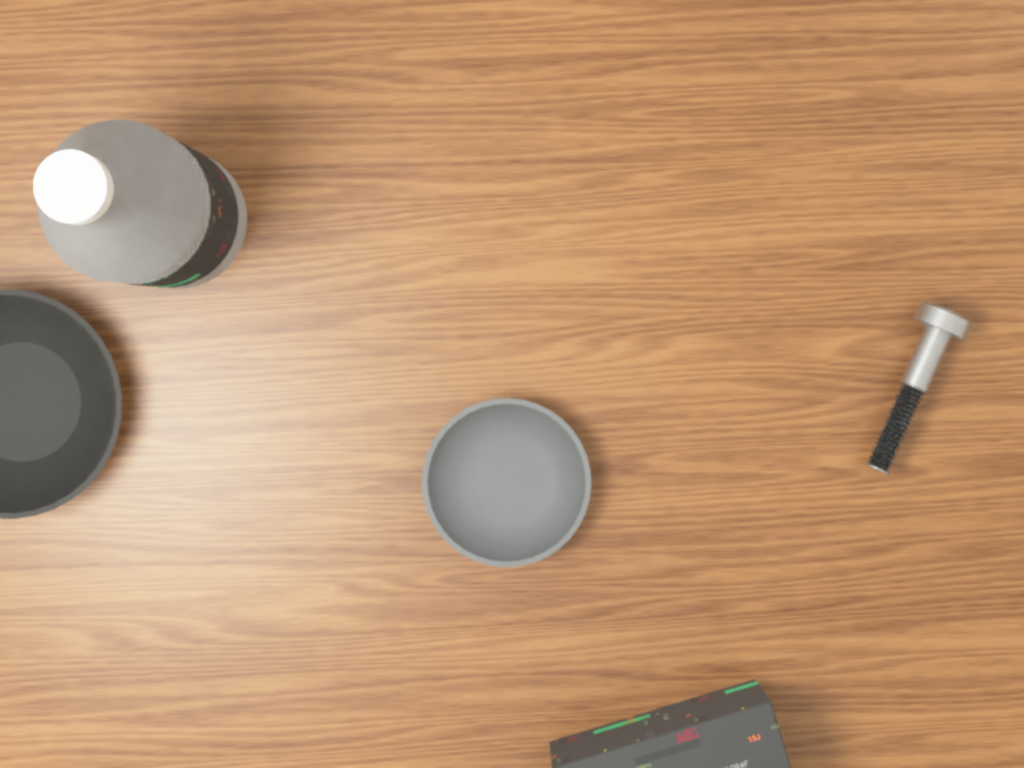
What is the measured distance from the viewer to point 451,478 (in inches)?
47.93

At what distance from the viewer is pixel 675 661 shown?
1227 mm

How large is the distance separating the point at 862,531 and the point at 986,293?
0.484ft

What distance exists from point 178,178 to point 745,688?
42.6cm

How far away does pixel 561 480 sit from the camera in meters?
1.22

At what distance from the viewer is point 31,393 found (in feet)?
4.00

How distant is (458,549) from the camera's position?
3.941 feet

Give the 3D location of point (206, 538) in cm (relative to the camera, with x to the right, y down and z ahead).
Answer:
(-16.8, 8.5, 122.5)

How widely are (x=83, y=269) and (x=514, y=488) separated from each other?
29.8cm

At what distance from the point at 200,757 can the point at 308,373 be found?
0.22m

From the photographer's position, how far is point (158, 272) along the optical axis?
1034 mm

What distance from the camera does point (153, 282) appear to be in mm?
1080

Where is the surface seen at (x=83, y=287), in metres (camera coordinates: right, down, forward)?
(-0.235, -0.053, 1.220)

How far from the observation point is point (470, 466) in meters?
1.22

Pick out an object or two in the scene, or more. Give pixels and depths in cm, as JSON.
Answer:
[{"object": "bowl", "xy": [506, 482], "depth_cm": 122.0}, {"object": "bottle", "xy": [139, 207], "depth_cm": 98.8}]
